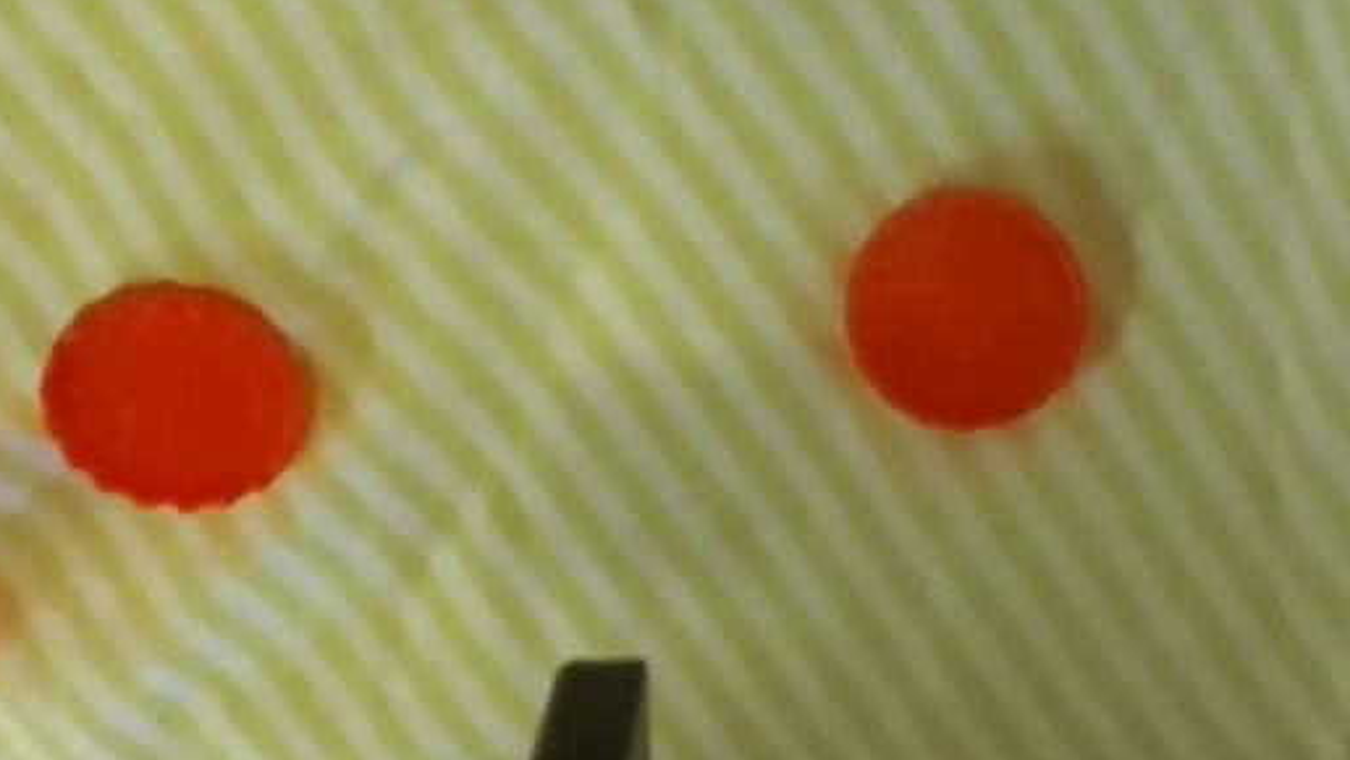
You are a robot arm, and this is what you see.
For a 7 cm opening, is the item at <968, 305> narrow enough? True or false? True
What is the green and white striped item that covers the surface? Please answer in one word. Cloth
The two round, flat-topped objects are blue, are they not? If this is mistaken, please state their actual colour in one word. Red
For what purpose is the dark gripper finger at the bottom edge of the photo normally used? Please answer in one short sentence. It is normally used to grasp and hold objects.
